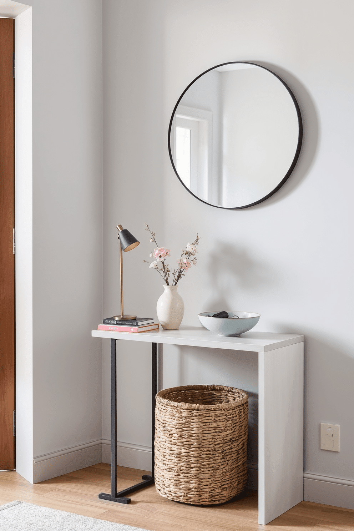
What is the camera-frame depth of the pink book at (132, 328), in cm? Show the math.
Opposite edges: (97, 328), (158, 328)
Physical size across the line of sight ≈ 25.8 cm
Apparent size = 158 - 97 = 61 px
Focal length ≈ 590 px
Distance from the camera = focal length · physical size / apparent size = 590 · 25.8 / 61 = 249.5 cm
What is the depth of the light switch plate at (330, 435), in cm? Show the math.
Opposite edges: (330, 423), (330, 450)
Physical size across the line of sight ≈ 10.7 cm
Apparent size = 450 - 423 = 27 px
Distance from the camera = focal length · physical size / apparent size = 590 · 10.7 / 27 = 233.8 cm
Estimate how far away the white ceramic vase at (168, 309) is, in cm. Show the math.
Opposite edges: (170, 285), (170, 329)
Physical size across the line of sight ≈ 19.0 cm
Apparent size = 329 - 285 = 44 px
Distance from the camera = focal length · physical size / apparent size = 590 · 19.0 / 44 = 254.8 cm
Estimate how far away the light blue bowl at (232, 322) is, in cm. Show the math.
Opposite edges: (198, 317), (260, 317)
Physical size across the line of sight ≈ 23.8 cm
Apparent size = 260 - 198 = 62 px
Distance from the camera = focal length · physical size / apparent size = 590 · 23.8 / 62 = 226.5 cm
